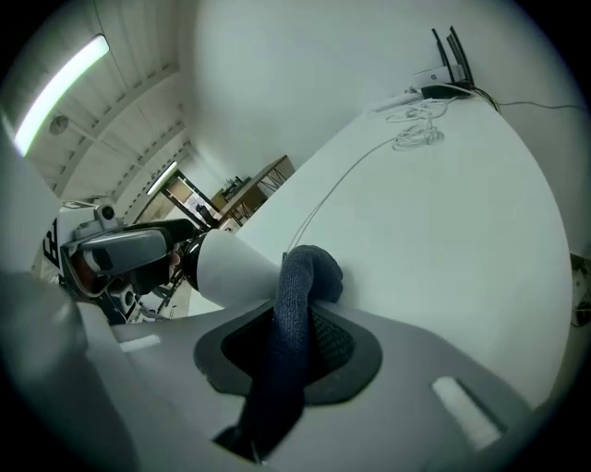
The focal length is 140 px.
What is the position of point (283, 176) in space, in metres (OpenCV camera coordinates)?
(-0.131, -0.645, 1.569)

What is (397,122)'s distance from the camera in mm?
269

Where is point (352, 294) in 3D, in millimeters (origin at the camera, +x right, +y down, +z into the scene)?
(50, 54, 108)

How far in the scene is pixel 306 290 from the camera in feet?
0.321

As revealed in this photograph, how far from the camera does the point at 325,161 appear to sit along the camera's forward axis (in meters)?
0.374

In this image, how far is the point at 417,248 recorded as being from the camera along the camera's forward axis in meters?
0.095

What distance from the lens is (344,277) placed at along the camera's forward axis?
124mm

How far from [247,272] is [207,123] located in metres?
2.680

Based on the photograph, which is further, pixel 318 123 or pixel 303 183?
pixel 318 123

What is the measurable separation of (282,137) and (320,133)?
44.4 centimetres

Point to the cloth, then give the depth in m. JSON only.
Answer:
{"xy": [294, 323], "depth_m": 0.077}

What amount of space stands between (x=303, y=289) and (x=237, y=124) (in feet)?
6.361

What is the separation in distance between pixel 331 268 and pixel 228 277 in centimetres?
9.0

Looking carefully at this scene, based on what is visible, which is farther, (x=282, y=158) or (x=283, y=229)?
(x=282, y=158)

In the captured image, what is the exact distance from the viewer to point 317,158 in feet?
1.506

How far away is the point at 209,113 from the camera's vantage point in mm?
1429

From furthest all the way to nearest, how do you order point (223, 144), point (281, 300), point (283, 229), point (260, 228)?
point (223, 144) → point (260, 228) → point (283, 229) → point (281, 300)

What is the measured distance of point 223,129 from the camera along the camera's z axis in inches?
62.10
